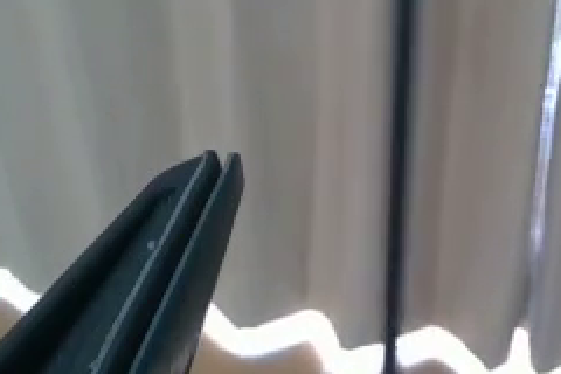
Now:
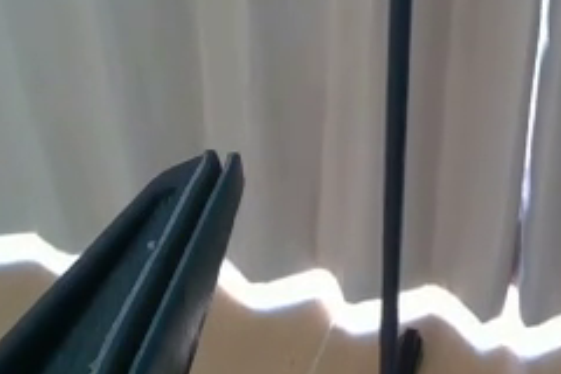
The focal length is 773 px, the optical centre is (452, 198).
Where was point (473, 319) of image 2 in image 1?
[478, 364]
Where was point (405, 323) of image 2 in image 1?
[405, 370]
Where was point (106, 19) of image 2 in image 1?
[75, 42]
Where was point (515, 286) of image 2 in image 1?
[524, 327]
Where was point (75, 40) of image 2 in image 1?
[43, 64]
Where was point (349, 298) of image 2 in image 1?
[344, 342]
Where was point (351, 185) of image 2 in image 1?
[345, 222]
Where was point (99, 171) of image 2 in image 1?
[72, 203]
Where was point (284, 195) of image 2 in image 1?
[272, 230]
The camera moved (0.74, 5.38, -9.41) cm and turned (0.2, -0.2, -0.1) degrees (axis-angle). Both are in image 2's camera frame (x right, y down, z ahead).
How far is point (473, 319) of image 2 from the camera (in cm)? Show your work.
In image 1: (478, 364)
Lens distortion: small
Corrected for the turn = (478, 364) rotated by (-0.2, 0.2, 0.1) degrees = (480, 367)
Disparity in y = 367 − 319 = 48 px
Pixels from centre = 367 − 198 = 169 px
Depth = (focal length × move down − pixels from centre × move ahead) ÷ disparity = (773 × 5.38 − 169 × (-9.41)) ÷ 48 = (4158.74 − (-1590.29)) ÷ 48 = 5749.03 ÷ 48 = 119.8 cm
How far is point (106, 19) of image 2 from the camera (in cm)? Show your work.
In image 1: (75, 42)
Lens distortion: small
Corrected for the turn = (75, 42) rotated by (-0.2, 0.2, 0.1) degrees = (79, 44)
Disparity in x = 79 − 106 = -27 px
Pixels from centre = 79 − 452 = -373 px
Depth = (focal length × move right − pixels from centre × move ahead) ÷ disparity = (773 × 0.74 − (-373) × (-9.41)) ÷ (-27) = (572.02 − 3509.93) ÷ (-27) = -2937.91 ÷ (-27) = 108.8 cm
